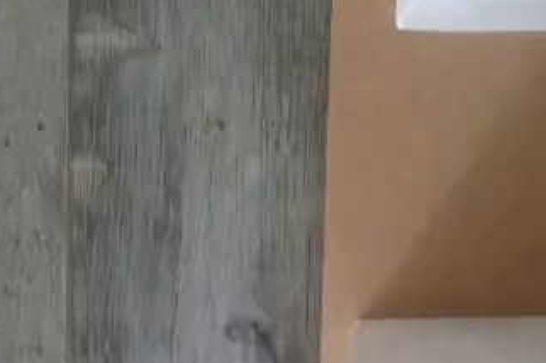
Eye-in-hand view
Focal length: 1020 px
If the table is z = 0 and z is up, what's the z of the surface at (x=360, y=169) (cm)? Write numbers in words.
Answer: zero centimetres
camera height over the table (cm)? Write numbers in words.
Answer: thirty centimetres
